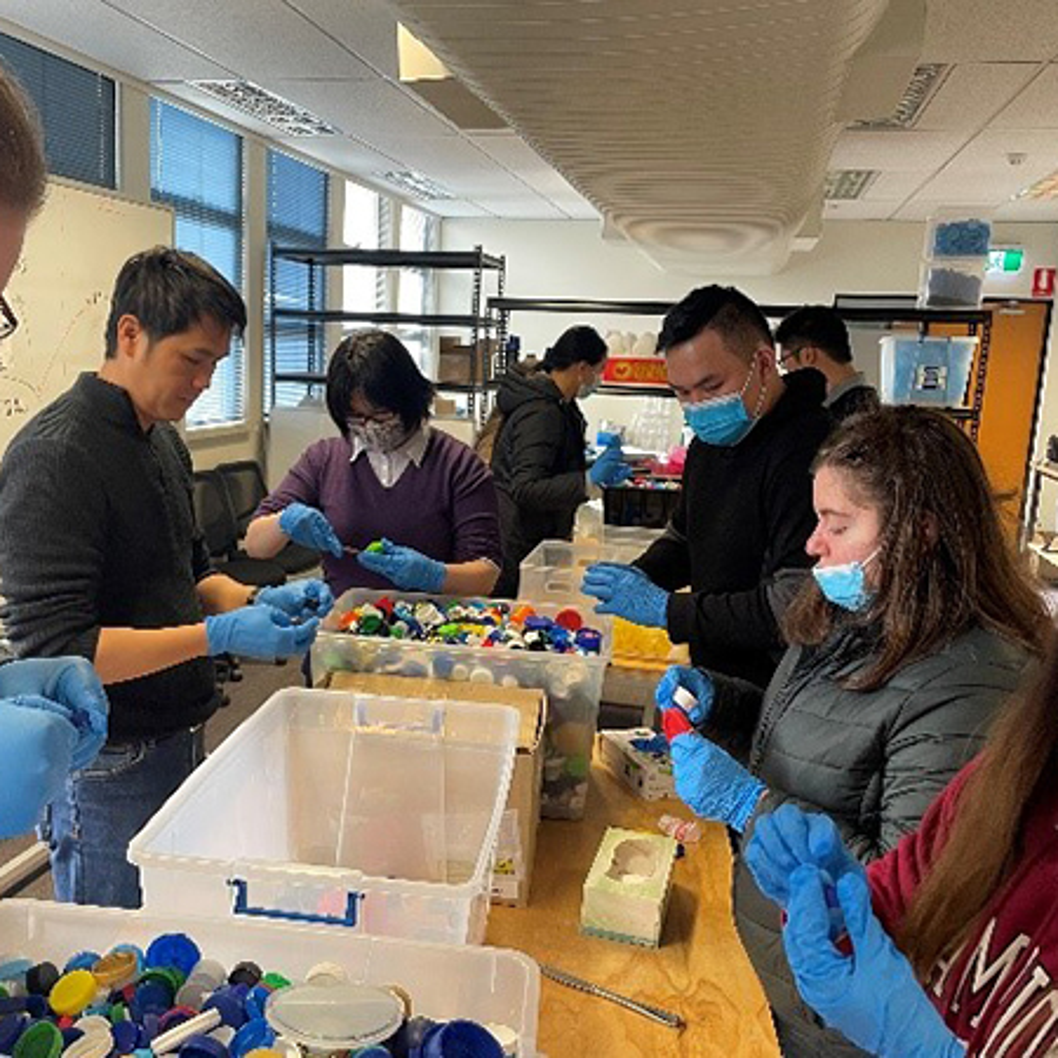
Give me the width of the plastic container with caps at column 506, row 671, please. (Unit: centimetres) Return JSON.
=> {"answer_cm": 42}
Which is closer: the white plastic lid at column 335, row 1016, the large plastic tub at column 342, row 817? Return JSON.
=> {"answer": "white plastic lid"}
